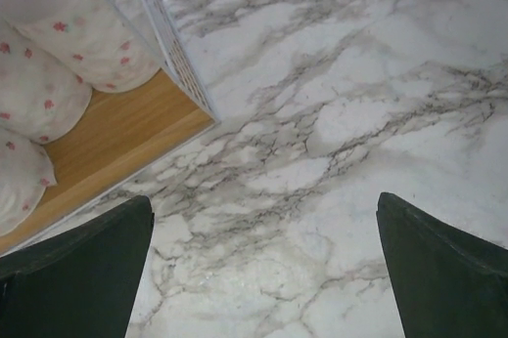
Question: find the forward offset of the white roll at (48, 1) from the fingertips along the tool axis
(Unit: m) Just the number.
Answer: 0.222

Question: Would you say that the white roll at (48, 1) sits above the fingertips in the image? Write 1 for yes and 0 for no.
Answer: 1

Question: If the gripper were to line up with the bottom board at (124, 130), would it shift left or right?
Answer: left

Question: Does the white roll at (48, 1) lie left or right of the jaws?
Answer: left

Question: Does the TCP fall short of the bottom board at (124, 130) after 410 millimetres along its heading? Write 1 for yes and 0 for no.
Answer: 0

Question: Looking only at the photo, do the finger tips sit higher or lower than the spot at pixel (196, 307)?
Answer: higher

